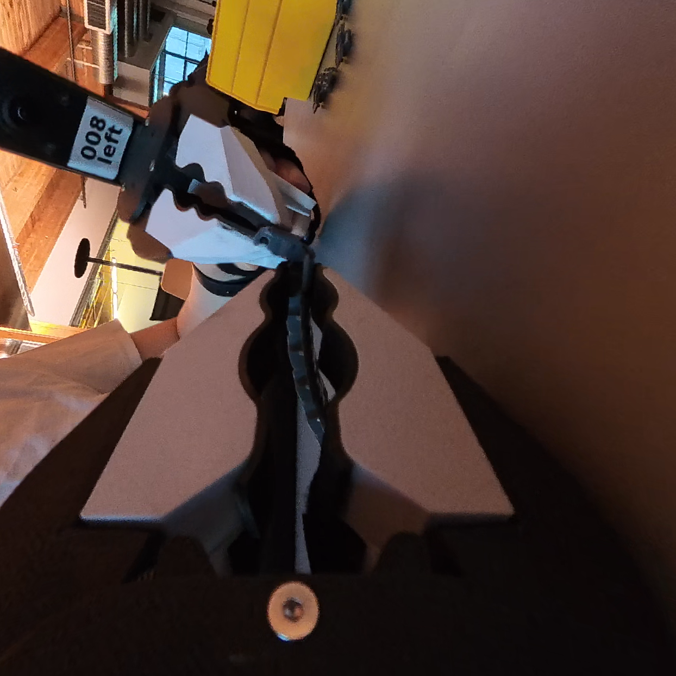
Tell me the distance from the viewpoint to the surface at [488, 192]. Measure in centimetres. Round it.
13 centimetres
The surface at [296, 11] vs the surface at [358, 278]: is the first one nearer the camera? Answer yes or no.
no
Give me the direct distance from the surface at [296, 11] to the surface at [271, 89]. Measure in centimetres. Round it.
7 centimetres
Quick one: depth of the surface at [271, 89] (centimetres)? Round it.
41 centimetres
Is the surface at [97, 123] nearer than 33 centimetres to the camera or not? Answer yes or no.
yes
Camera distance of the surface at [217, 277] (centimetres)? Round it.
31 centimetres
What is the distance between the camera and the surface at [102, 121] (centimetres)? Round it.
22 centimetres
